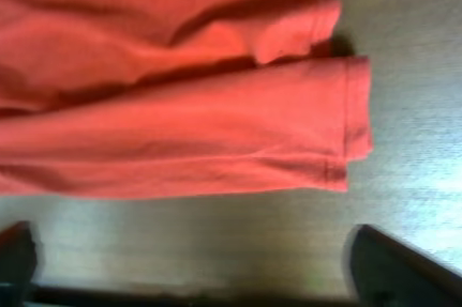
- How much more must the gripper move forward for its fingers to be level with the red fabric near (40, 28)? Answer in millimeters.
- 235 millimeters
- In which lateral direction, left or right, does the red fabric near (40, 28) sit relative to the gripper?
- Left
